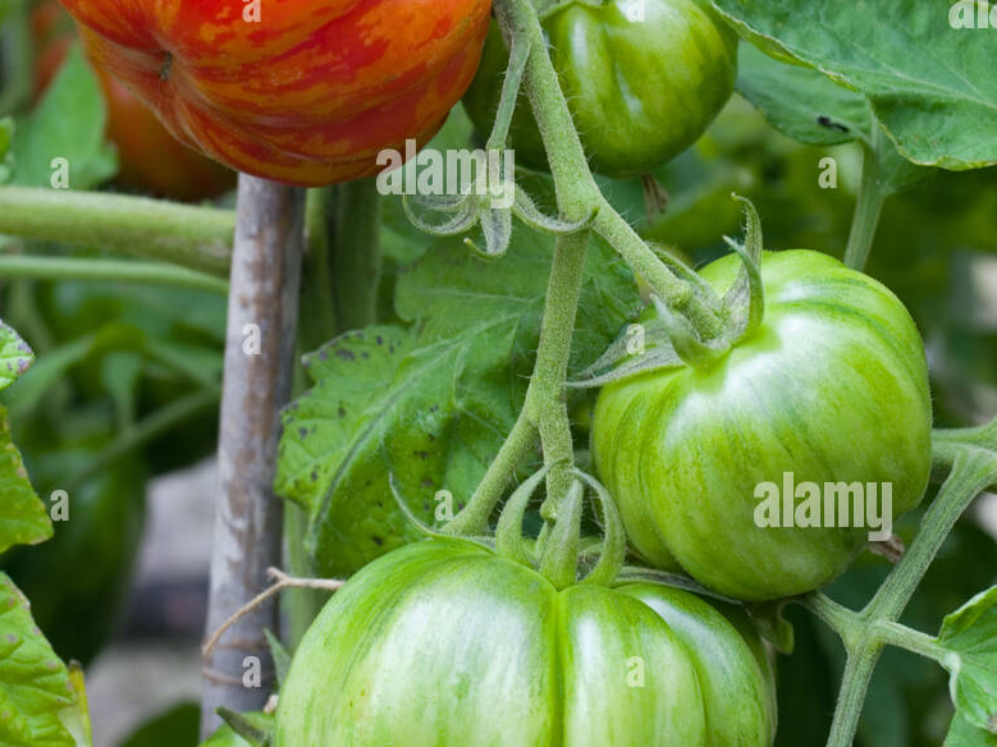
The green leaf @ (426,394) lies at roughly 17.8 inches from the camera.
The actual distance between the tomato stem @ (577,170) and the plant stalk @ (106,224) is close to 4.9 inches.
